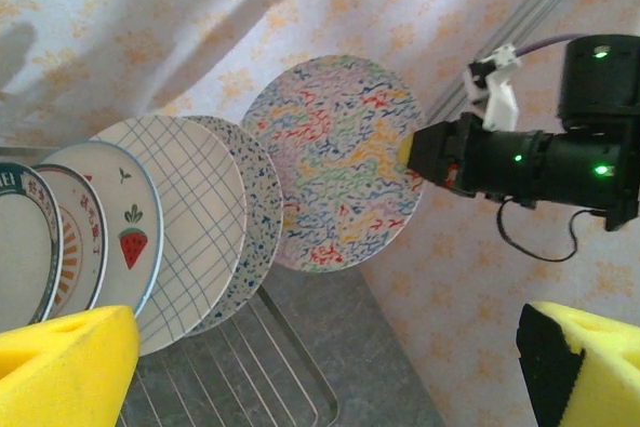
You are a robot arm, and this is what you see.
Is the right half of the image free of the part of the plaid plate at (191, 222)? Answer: Yes.
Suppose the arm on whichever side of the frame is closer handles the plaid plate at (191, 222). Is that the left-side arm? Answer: Yes.
